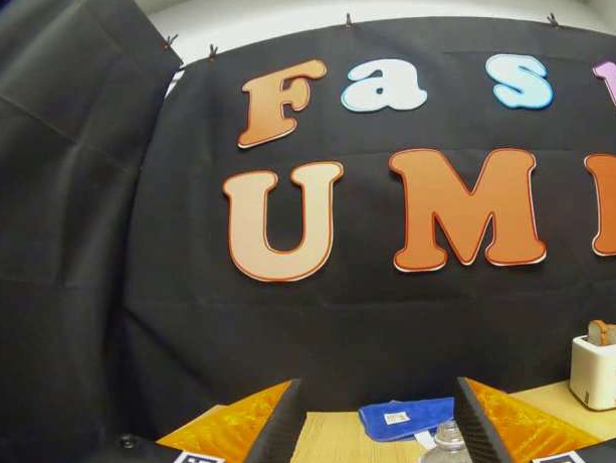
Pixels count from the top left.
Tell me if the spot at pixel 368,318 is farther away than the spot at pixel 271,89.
No
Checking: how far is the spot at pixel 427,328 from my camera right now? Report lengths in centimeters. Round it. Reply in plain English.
Close to 62 centimeters.
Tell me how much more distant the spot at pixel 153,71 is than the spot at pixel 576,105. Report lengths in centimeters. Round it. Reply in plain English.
44 centimeters farther.
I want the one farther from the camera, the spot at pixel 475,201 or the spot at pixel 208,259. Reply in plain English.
I think the spot at pixel 208,259.
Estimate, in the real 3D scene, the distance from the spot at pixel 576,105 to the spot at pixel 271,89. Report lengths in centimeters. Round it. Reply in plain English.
They're about 89 centimeters apart.
